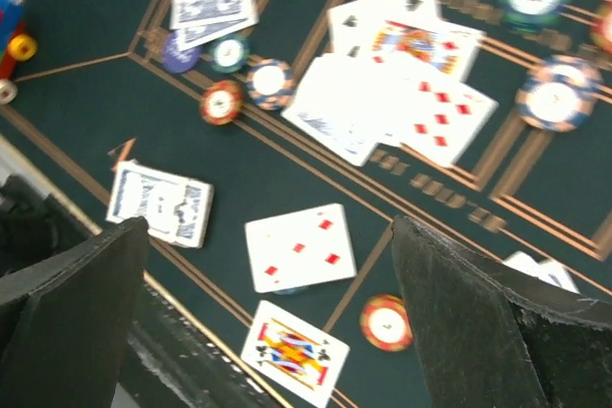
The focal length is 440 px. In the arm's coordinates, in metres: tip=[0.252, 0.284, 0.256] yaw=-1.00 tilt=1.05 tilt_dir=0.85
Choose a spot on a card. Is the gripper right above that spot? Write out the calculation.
Card: pixel (289, 350)
Spot straight below the gripper: (389, 249)
Error right in the picture: about -0.094 m
Error up in the picture: about -0.089 m
Picture right, in the arm's axes = (cos(yaw), sin(yaw)) = (cos(-1.00), sin(-1.00)) = (0.540, -0.841)
Picture up, in the arm's axes = (-sin(yaw), cos(yaw)) = (0.841, 0.540)
Move = error right * picture right + error up * picture up = -0.094 * (0.540, -0.841) + (-0.089) * (0.841, 0.540) = (-0.126, 0.031) m
Goal = tip + move = (0.252, 0.284) + (-0.126, 0.031) = (0.126, 0.315) m
Length of the move = sqrt((-0.126)^2 + 0.031^2) = 0.130 m
Lined up (within 0.02 m)? 0.130 >= 0.02, so no
